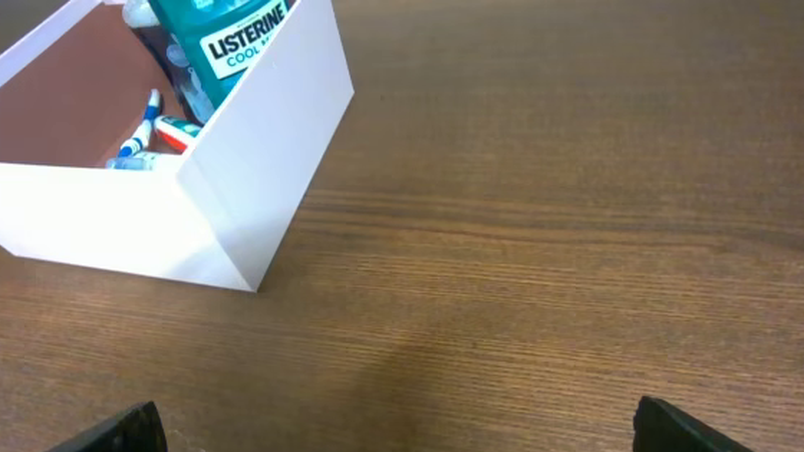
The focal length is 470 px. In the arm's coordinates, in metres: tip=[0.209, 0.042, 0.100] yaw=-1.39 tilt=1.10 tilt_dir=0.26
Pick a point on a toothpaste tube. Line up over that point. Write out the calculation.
Toothpaste tube: pixel (138, 141)
Where the gripper would land: below the image
Offset right in the image ≈ -0.195 m
Offset up in the image ≈ 0.237 m
Image right, in the arm's axes = (cos(yaw), sin(yaw)) = (cos(-1.39), sin(-1.39)) = (0.180, -0.984)
Image up, in the arm's axes = (-sin(yaw), cos(yaw)) = (0.984, 0.180)
Move = offset right × image right + offset up × image up = -0.195 × (0.180, -0.984) + 0.237 × (0.984, 0.180) = (0.198, 0.235) m
Target = tip + move = (0.209, 0.042) + (0.198, 0.235) = (0.407, 0.277) m
Distance to move = √(0.198² + 0.235²) = 0.307 m
Lined up already (within 0.02 m)? 0.307 ≥ 0.02, so no
